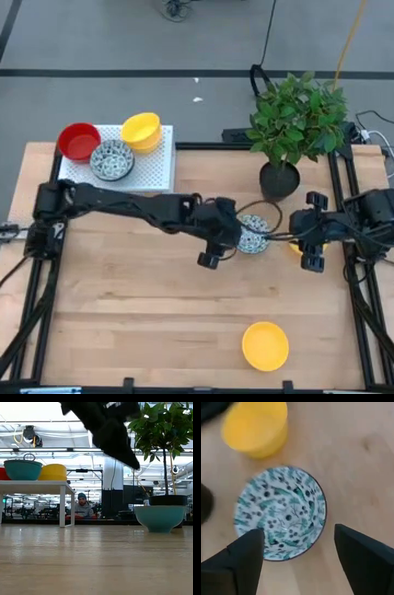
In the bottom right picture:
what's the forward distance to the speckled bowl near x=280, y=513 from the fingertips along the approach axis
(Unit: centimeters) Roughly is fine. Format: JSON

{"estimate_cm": 14}

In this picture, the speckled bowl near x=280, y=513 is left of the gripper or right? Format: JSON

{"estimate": "left"}

